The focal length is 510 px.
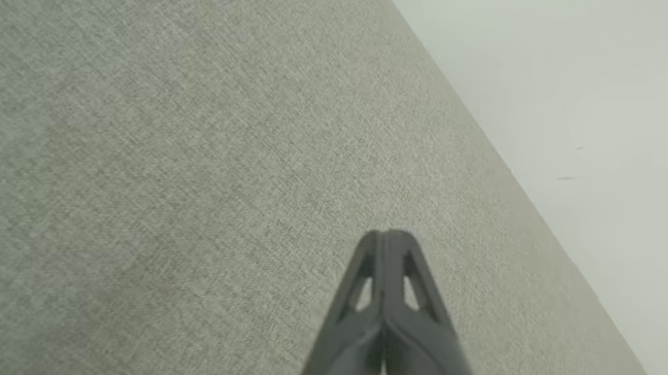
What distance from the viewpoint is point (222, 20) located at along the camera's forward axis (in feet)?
0.677

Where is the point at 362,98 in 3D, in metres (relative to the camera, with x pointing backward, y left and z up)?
(-0.261, -0.015, 0.046)

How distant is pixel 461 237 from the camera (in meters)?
0.279

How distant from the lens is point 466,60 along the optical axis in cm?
57.0

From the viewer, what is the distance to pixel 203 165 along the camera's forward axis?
0.564ft

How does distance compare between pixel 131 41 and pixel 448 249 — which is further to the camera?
pixel 448 249

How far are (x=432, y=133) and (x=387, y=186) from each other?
85 mm

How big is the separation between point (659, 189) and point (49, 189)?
0.665m

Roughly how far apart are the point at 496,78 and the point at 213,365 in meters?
0.512

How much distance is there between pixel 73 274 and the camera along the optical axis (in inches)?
5.26

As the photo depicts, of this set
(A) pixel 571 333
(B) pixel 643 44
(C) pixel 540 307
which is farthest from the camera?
(B) pixel 643 44

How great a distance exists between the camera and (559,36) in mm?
526

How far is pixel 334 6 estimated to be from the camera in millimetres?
283

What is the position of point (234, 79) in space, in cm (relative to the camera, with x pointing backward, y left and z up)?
(-19.8, 3.8, 4.1)

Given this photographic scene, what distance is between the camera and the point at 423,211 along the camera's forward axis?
0.848ft

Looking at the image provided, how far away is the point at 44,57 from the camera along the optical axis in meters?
0.149

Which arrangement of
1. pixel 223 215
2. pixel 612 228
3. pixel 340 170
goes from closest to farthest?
1. pixel 223 215
2. pixel 340 170
3. pixel 612 228

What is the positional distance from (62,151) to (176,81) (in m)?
0.048

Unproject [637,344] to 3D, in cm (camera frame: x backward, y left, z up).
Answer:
(-75.8, -48.5, -25.3)

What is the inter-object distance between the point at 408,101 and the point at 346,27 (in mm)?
58

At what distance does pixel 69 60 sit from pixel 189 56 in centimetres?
4.2

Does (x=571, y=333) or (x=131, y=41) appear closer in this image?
(x=131, y=41)
